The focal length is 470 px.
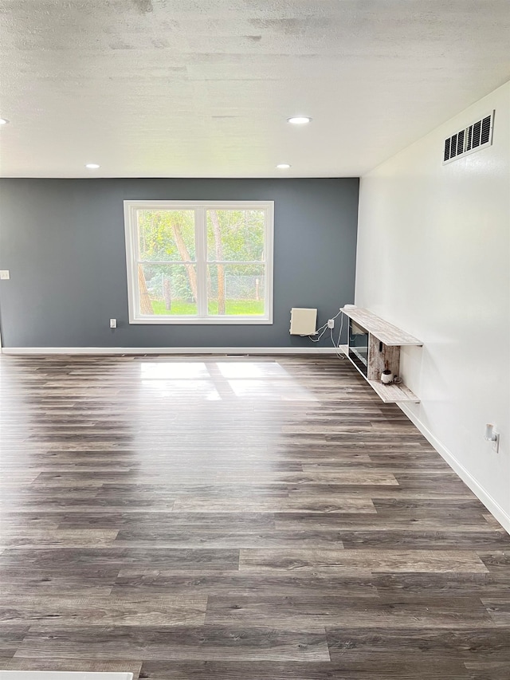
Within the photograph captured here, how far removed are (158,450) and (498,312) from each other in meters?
2.51

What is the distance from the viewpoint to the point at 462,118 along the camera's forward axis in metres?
3.12

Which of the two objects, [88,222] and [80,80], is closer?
[80,80]

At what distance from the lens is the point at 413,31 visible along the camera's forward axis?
1861mm

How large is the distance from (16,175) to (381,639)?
21.1ft

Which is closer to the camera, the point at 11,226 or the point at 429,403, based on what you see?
the point at 429,403

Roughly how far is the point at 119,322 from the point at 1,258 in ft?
5.94

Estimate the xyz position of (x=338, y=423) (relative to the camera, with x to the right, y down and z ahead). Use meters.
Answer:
(0.73, 0.73, 4.12)

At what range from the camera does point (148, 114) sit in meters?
3.07

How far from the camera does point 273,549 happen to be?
2.38 meters

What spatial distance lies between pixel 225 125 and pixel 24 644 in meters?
3.21

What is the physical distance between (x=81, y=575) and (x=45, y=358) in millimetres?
4802

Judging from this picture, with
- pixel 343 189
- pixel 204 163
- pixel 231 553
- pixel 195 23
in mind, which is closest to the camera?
pixel 195 23

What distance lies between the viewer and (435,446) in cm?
360

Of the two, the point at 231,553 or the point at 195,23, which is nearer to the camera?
the point at 195,23

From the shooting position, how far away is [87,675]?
1.58 metres

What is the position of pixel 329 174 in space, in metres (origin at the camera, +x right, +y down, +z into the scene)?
(0.96, -2.12, 6.02)

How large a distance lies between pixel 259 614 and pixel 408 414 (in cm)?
276

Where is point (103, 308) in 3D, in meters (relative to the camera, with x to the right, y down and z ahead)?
(-2.15, -0.44, 6.63)

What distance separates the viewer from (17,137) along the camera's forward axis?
12.3ft

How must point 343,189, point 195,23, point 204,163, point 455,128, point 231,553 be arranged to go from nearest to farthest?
point 195,23 < point 231,553 < point 455,128 < point 204,163 < point 343,189

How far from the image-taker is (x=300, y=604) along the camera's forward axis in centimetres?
201

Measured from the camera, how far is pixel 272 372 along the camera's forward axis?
18.9 feet
